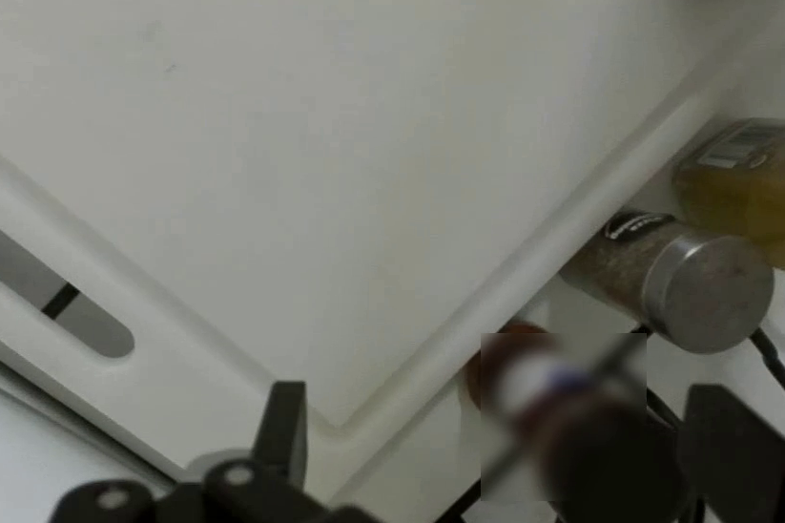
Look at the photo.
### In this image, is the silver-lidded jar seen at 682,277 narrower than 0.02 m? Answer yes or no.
No

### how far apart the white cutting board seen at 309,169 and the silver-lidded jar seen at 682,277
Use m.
0.139 m

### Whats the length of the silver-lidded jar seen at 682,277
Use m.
0.070 m

